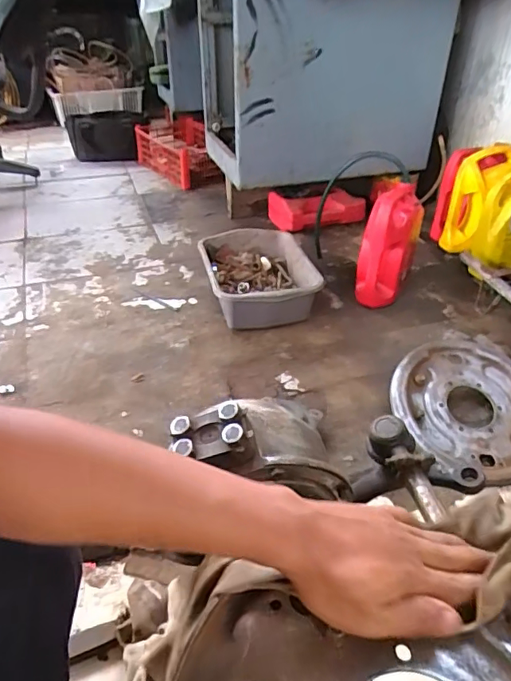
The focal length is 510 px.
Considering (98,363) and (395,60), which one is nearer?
(98,363)

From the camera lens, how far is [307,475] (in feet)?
1.49

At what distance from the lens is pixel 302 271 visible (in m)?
1.26

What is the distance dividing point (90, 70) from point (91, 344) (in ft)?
4.62

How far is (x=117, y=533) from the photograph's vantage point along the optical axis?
1.055 ft

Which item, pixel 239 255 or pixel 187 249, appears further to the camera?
pixel 187 249

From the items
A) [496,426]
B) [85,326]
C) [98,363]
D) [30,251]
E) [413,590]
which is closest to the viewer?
[413,590]

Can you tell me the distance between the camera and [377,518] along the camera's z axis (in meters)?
0.37

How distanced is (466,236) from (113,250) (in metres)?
0.97

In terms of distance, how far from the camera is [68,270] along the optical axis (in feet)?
4.47

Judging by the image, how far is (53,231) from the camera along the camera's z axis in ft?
5.17

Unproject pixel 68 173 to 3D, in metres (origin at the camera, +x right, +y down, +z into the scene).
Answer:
(-0.652, -0.585, 1.787)

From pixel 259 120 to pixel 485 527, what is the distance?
1.12 meters

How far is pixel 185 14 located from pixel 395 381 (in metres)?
1.30

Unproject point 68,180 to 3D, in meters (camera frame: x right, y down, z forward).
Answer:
(-0.639, -0.544, 1.744)

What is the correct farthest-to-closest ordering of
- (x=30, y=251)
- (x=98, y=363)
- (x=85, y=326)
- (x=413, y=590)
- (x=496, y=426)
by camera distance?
(x=30, y=251), (x=85, y=326), (x=98, y=363), (x=496, y=426), (x=413, y=590)

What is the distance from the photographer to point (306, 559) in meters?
0.32

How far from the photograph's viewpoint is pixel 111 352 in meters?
1.13

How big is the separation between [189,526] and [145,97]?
6.966 ft

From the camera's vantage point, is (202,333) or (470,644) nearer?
(470,644)

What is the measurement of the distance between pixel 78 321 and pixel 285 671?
101.9 cm

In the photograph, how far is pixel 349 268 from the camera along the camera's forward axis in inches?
55.84

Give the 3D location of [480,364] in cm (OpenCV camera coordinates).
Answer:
(44.6, 4.8, 101.4)
